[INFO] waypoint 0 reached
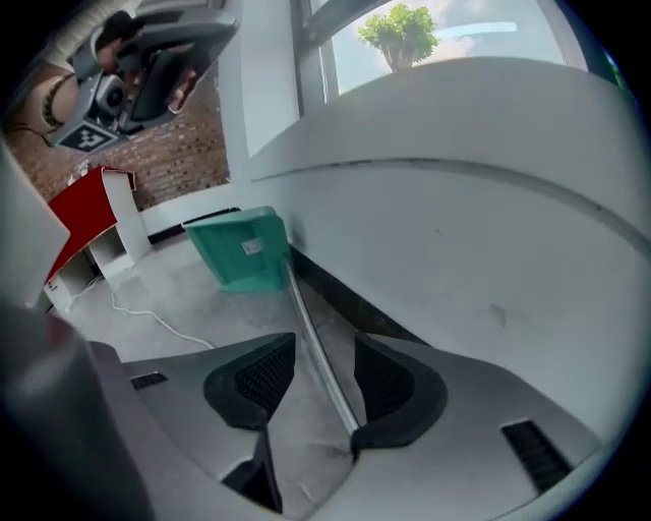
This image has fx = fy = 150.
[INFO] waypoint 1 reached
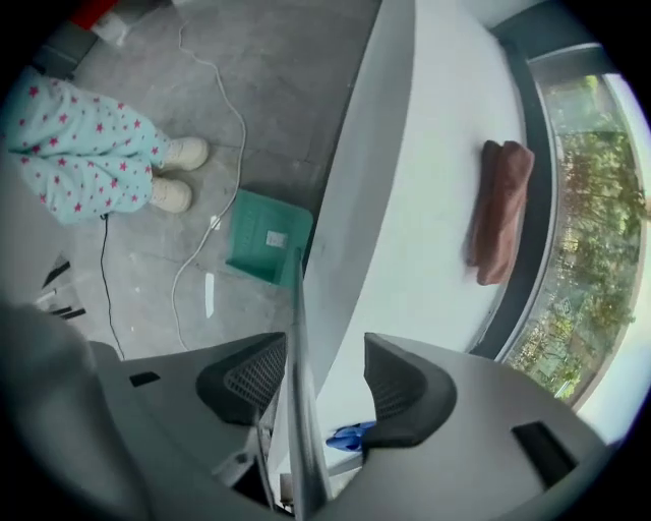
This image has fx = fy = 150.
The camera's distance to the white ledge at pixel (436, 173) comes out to 4.0 in.
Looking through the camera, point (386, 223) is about 4.2 in away.
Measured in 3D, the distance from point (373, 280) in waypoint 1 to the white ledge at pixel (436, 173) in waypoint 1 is 4.1 in.
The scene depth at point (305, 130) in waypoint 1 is 14.7 in.
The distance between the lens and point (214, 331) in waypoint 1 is 20.6 in.
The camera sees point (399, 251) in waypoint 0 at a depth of 6.1 in.
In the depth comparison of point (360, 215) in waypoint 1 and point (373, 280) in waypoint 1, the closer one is point (373, 280) in waypoint 1.
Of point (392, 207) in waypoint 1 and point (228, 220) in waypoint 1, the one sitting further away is point (228, 220) in waypoint 1.
